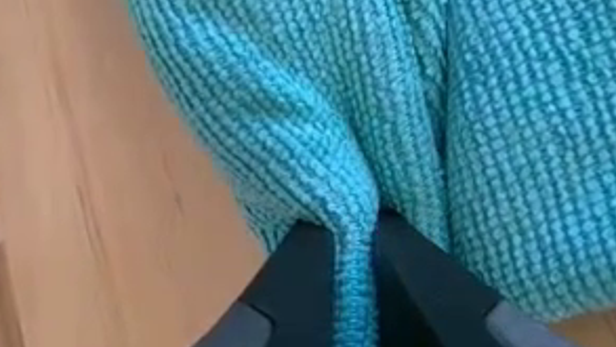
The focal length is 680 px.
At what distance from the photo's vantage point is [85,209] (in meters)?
0.159

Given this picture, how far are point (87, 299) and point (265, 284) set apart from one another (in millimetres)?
94

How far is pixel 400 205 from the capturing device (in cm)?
10.6

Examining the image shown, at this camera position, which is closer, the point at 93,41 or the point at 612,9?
the point at 612,9

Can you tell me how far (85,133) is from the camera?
0.157 m

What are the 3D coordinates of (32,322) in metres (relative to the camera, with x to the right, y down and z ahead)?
(-0.070, 0.038, 0.174)

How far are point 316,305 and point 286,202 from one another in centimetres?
2.9

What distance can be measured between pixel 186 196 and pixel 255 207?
0.040 metres

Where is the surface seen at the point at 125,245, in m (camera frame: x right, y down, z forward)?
(-0.041, 0.016, 0.152)

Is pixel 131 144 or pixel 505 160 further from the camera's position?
pixel 131 144

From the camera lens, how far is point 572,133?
95mm

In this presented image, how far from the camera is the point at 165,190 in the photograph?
0.145 meters

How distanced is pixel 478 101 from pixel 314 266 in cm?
3.6

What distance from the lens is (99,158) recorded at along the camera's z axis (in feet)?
0.509

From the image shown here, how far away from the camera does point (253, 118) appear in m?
0.104

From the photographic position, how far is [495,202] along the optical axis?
10.1cm

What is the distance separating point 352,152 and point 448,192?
0.053 ft

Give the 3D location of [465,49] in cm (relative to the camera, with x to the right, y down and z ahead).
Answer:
(2.3, -1.9, 10.2)

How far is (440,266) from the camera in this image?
87 mm

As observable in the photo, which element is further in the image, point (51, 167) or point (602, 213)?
point (51, 167)

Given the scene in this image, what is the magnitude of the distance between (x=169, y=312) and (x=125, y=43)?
0.195ft
